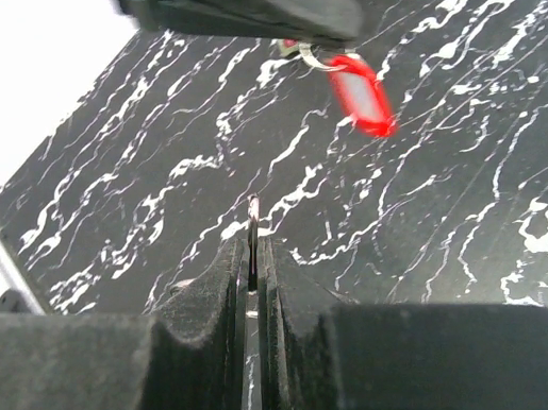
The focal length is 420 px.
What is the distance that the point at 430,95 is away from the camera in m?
0.386

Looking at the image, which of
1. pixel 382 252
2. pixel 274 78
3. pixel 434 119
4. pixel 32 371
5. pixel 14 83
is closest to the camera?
pixel 32 371

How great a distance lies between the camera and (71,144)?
555mm

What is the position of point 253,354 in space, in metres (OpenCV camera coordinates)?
(-0.017, 0.124, 0.350)

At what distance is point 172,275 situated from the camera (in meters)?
0.410

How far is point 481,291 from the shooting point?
1.007 feet

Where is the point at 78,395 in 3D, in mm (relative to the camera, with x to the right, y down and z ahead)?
(-14, 14, 30)

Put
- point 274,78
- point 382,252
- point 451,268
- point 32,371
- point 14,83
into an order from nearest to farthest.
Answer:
point 32,371 < point 451,268 < point 382,252 < point 274,78 < point 14,83

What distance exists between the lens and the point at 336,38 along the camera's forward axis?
15.6 centimetres

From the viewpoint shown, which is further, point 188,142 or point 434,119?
point 188,142

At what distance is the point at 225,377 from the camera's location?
0.247ft

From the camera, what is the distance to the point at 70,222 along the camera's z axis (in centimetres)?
49.6

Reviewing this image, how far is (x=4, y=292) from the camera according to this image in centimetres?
48.2

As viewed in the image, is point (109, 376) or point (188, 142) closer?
point (109, 376)

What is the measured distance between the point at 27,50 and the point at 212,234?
1.287ft

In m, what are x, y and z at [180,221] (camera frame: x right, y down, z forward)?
(-0.097, 0.017, 0.434)

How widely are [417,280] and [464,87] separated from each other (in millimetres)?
183

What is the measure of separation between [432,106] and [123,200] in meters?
0.342

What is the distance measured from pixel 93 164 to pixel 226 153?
19.2cm

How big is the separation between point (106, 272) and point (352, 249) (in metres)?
0.262

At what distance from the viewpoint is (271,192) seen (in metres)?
0.407

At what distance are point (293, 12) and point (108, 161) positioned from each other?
1.394 ft

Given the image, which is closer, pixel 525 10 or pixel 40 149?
pixel 525 10
